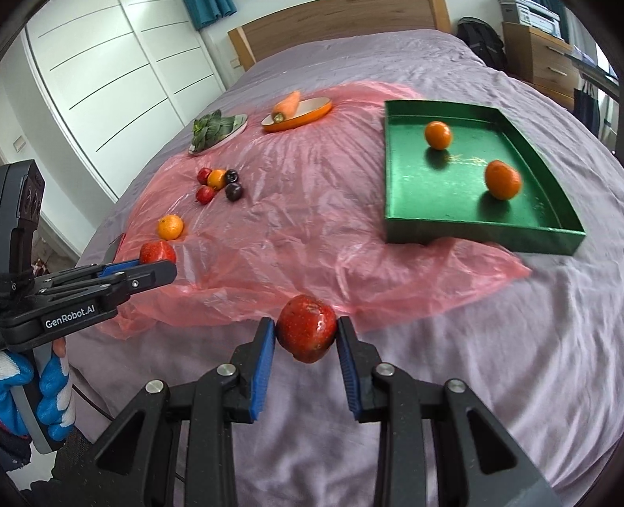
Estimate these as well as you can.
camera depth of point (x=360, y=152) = 30.5 cm
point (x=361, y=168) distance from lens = 28.3 cm
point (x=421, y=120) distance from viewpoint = 34.3 cm
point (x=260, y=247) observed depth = 24.3 cm
